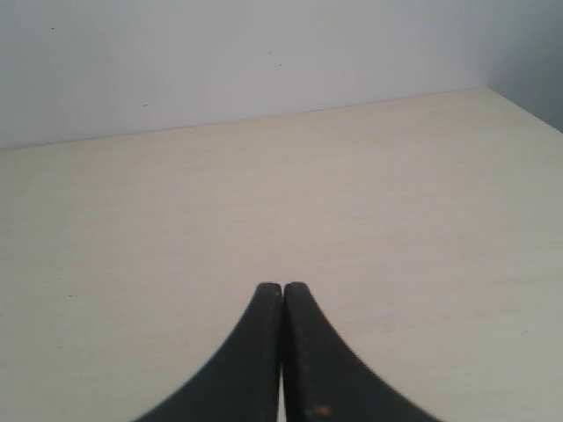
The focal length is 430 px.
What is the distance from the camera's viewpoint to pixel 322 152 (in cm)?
56.6

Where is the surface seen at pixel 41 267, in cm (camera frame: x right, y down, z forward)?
(-22.7, 7.0, 41.6)

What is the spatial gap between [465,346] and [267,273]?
6.53 inches

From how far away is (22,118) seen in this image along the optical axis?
63.5 centimetres

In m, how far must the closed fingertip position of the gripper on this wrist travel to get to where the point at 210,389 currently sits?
0.052

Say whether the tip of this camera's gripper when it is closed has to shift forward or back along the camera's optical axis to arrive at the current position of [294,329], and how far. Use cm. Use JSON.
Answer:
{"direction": "back", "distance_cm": 2.9}

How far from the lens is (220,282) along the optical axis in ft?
1.252

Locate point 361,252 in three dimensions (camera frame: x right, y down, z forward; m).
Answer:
(0.074, 0.054, 0.400)

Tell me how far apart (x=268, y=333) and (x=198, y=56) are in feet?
1.894

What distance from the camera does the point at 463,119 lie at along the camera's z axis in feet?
2.018

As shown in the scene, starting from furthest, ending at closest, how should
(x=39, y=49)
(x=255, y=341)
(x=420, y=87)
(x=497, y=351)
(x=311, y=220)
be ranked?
(x=420, y=87) > (x=39, y=49) > (x=311, y=220) > (x=497, y=351) > (x=255, y=341)

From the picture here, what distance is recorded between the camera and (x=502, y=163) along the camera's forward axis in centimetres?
51.0

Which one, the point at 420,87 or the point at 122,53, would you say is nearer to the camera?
the point at 122,53

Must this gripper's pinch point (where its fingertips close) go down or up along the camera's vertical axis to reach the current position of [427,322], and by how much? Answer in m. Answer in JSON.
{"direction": "down", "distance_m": 0.065}

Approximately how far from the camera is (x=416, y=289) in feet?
1.174

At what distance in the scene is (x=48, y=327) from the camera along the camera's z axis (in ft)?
1.160

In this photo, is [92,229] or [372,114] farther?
[372,114]

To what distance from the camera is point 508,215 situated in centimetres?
42.9

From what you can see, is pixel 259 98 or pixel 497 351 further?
pixel 259 98

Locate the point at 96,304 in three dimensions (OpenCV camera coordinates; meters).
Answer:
(-0.156, 0.094, 0.371)

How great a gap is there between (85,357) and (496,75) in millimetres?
676

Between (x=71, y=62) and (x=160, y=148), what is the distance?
0.163 m

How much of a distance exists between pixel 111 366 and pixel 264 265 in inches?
5.73

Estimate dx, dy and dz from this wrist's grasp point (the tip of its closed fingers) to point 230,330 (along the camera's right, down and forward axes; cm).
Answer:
(-3.8, 7.4, 21.8)

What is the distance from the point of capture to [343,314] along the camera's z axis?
13.45 inches

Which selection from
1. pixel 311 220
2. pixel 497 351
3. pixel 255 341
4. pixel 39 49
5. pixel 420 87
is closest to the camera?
pixel 255 341

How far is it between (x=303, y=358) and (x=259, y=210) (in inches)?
15.29
